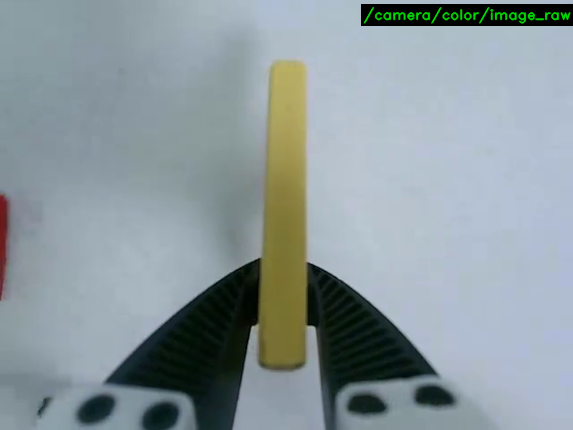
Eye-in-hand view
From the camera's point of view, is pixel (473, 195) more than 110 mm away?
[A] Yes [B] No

A

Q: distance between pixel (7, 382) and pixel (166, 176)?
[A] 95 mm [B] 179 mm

B

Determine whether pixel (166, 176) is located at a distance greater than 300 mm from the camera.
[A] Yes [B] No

B

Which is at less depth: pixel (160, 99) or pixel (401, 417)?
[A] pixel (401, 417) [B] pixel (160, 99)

A

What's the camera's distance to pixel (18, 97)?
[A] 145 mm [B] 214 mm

A

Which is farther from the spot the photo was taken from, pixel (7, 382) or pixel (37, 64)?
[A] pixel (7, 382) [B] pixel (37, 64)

A

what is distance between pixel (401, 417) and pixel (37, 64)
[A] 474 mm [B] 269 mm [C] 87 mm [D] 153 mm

D

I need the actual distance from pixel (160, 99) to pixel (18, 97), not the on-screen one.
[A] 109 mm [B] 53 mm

B

